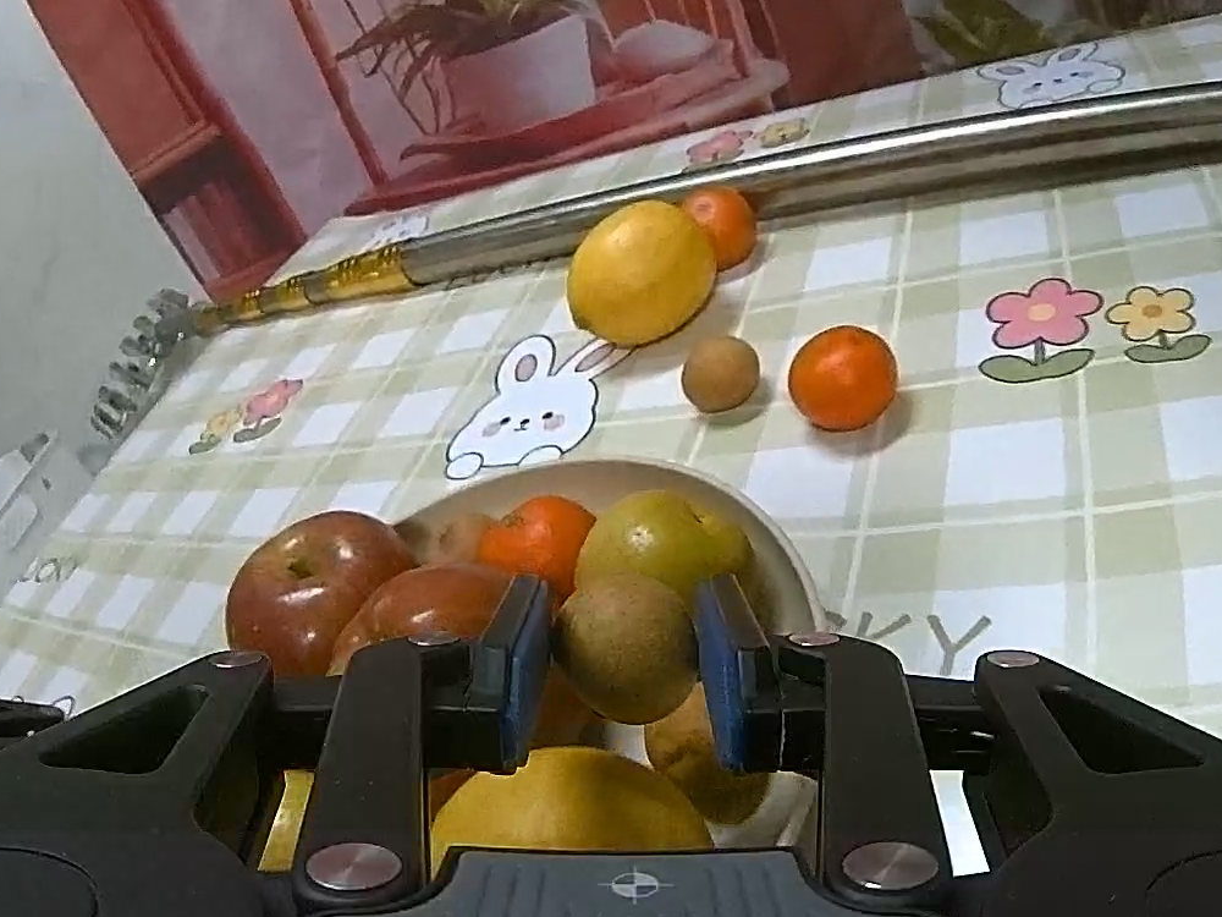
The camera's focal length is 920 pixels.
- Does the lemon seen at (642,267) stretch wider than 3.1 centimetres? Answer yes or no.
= yes
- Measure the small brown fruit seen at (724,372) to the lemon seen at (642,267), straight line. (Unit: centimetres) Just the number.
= 6.4
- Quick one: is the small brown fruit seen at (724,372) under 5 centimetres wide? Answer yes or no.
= yes
